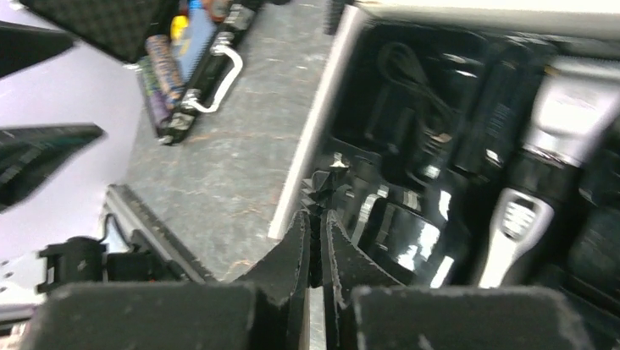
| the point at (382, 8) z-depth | 267 millimetres. |
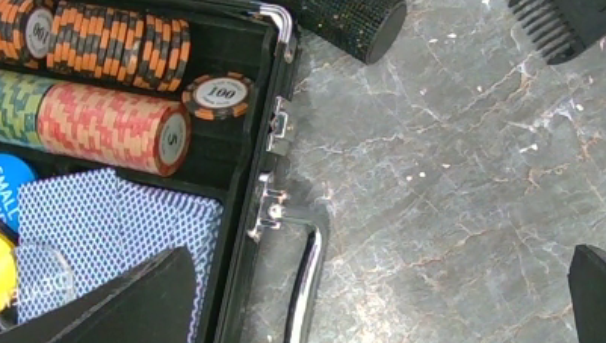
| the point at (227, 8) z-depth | 348 millimetres. |
